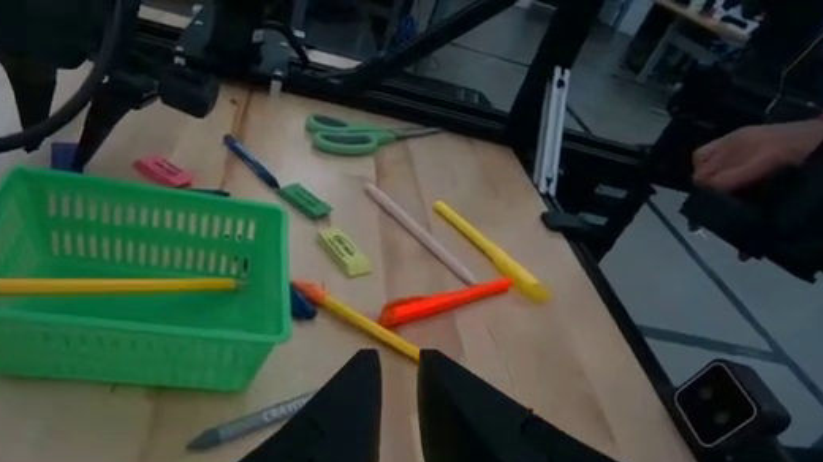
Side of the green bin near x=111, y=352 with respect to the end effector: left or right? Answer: left
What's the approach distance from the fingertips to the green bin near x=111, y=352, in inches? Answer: 4.3 inches
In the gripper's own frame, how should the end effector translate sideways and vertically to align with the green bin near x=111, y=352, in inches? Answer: left: 4.8 inches and down: 2.0 inches
